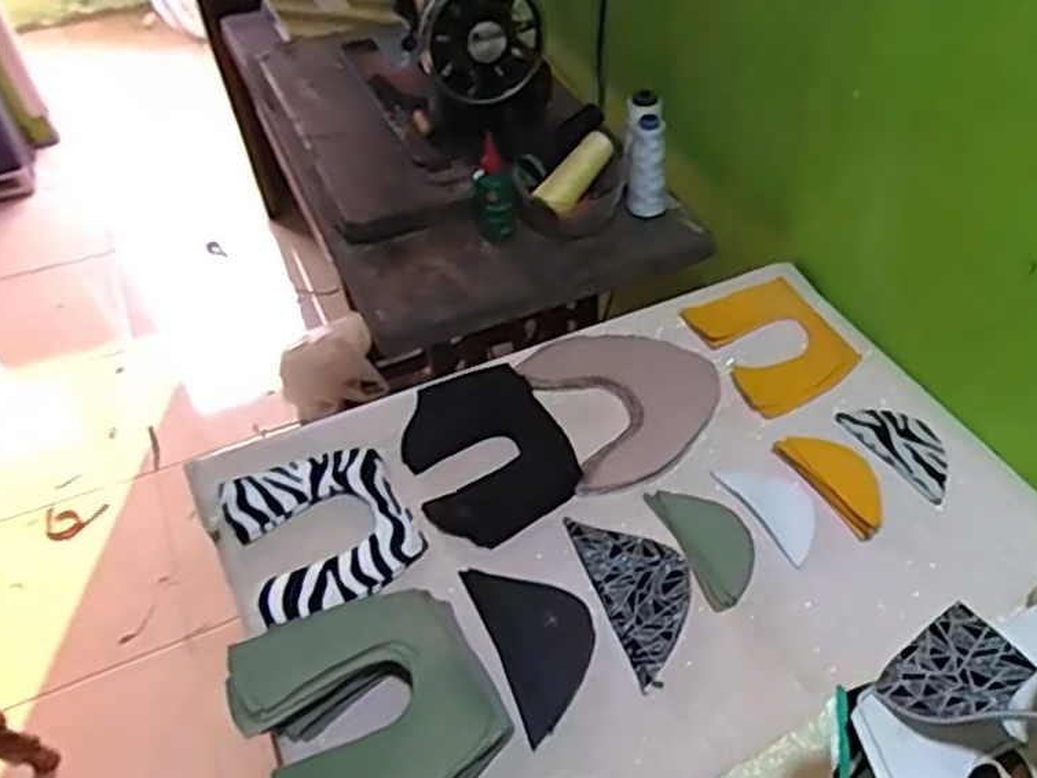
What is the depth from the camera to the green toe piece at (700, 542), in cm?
68.3
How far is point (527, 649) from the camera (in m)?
0.62
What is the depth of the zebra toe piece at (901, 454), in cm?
75.2
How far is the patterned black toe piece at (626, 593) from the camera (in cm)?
65.4
